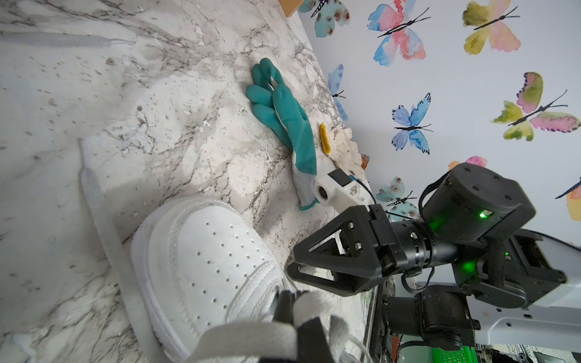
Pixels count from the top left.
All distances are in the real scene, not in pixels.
What's the spatial distance between point (x=325, y=331) and point (x=290, y=97)?
=> About 247 millimetres apart.
What's the spatial distance between point (x=376, y=96) and point (x=494, y=29)?
=> About 239 millimetres apart.
What's the spatial distance between point (x=231, y=237) and point (x=463, y=64)?
=> About 589 millimetres apart.
How far does the camera sit from point (x=494, y=29)?
=> 407 millimetres, roughly.
Compute the depth of point (x=290, y=97) in camera coordinates.
=> Depth: 267 millimetres.
Checking: how far is point (x=325, y=331) from my camera right now?
=> About 82 millimetres from the camera.
Estimate the distance between the camera and point (x=463, y=64).
=> 447 millimetres or so.
does the camera sit more than 800 millimetres from point (x=449, y=102)
(Y/N)
=> N
